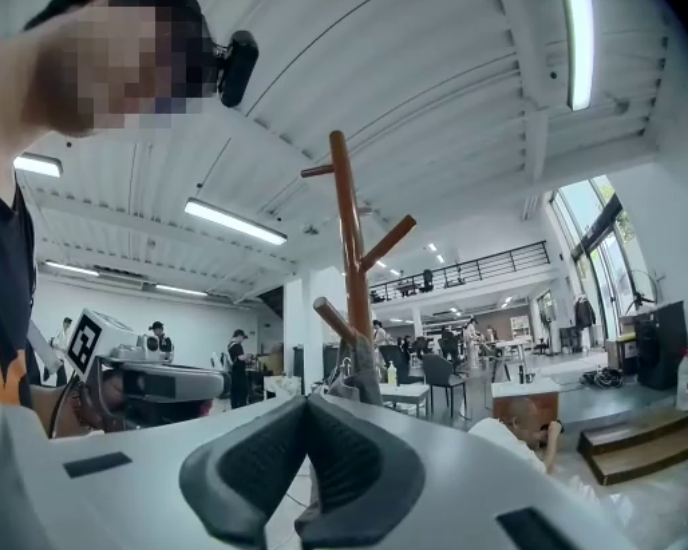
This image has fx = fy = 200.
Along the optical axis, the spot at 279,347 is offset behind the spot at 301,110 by 2.77 m.
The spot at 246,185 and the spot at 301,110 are 1.00 m apart.
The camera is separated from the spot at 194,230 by 2.49 m.
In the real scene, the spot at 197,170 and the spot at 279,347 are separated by 3.67 m, point to point.
